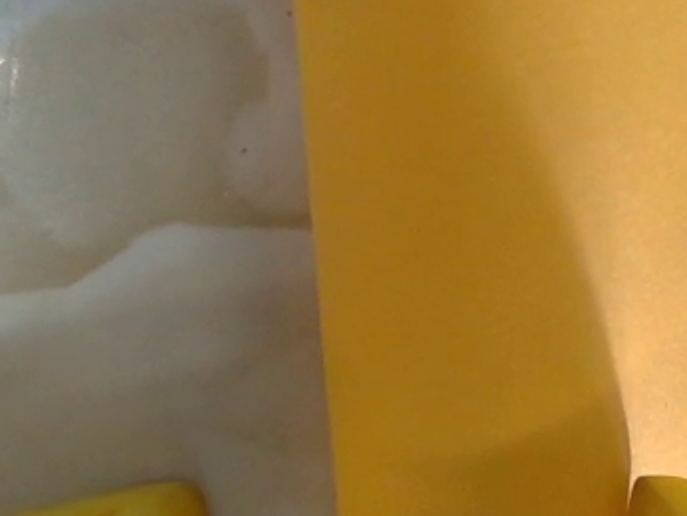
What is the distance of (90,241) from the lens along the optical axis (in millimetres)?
81

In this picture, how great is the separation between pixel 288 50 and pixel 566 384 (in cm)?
5.2

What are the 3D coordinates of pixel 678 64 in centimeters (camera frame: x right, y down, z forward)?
(3.9, -2.3, 8.8)

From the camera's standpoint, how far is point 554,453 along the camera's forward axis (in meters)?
0.10

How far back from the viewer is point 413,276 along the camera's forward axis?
88 mm

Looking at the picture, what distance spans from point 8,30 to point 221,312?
0.04 metres

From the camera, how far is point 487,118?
0.08 m

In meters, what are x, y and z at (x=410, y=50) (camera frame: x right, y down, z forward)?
(0.007, -0.022, 0.081)

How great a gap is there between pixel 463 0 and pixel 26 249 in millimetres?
51

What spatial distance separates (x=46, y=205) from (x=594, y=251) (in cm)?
6.1

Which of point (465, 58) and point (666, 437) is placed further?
point (666, 437)

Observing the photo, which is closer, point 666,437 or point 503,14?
point 503,14

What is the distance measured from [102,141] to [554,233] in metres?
0.05

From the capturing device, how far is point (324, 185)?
0.08 metres

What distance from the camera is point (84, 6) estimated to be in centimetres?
7.4

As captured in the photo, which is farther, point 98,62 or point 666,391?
point 666,391

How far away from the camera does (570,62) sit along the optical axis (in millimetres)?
84

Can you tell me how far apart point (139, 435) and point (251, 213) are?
28 millimetres

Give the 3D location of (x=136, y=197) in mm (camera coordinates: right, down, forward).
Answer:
(-21, -6, 81)

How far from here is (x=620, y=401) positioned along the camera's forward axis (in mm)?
98

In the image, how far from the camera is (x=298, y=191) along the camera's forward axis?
0.278 ft
